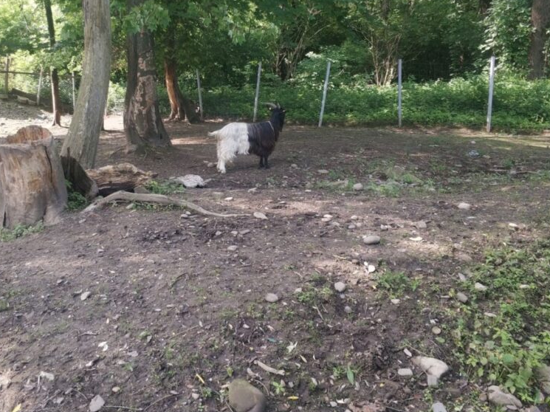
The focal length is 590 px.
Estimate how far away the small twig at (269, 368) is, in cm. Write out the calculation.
Endpoints: (254, 362), (284, 375)
Physical size: about 16.4 cm
Size in the image = sqrt((284 - 254)^2 + (375 - 362)^2) = 33 px
Depth = focal length * physical size / size in the image = 590 * 16.4 / 33 = 293.2 cm
